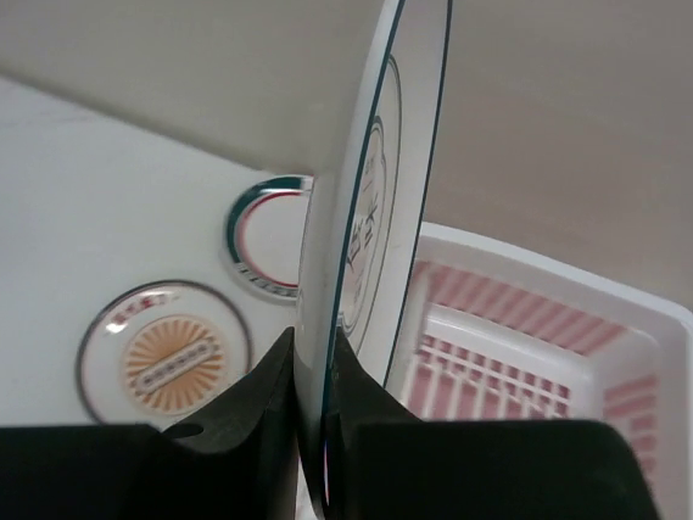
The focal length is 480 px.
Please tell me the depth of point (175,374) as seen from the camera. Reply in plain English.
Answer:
Looking through the camera, point (175,374) is about 49.7cm away.
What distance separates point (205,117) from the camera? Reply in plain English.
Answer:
The range from the camera to point (205,117) is 61.3cm.
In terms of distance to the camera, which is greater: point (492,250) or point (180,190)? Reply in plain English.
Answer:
Between point (492,250) and point (180,190), the object deeper in the scene is point (180,190).
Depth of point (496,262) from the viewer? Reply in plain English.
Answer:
The distance between the lens and point (496,262) is 45.9cm.
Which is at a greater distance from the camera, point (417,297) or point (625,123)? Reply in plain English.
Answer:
Between point (417,297) and point (625,123), the one lying at greater depth is point (417,297).
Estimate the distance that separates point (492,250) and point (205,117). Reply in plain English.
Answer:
Between point (492,250) and point (205,117), the distance is 39.5cm.
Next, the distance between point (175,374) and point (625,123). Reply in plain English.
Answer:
As the crow flies, point (175,374) to point (625,123) is 49.5cm.
